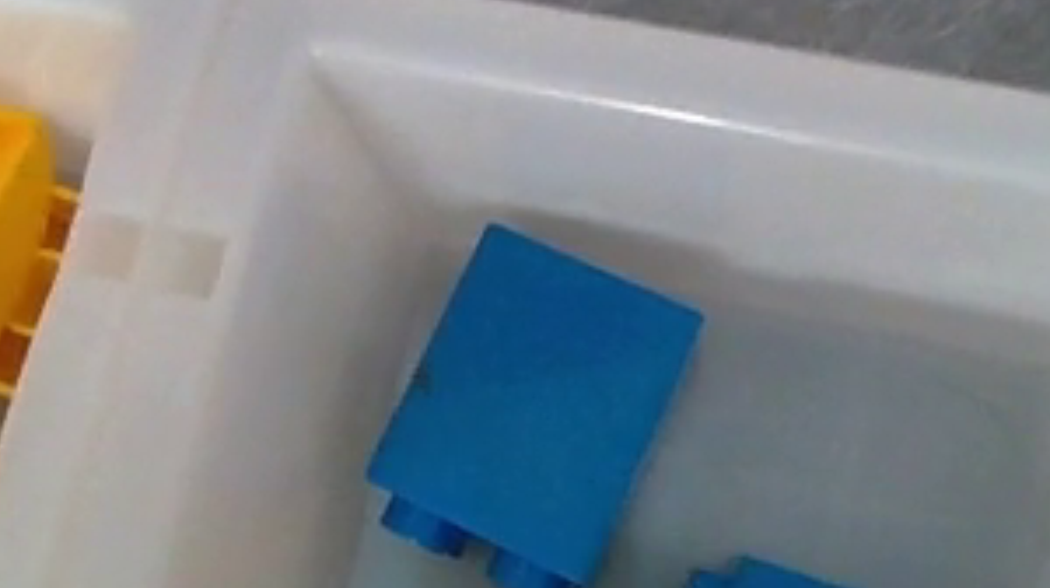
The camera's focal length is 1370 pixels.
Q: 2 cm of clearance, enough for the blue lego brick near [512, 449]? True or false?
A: false
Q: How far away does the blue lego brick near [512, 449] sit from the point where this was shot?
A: 18 cm
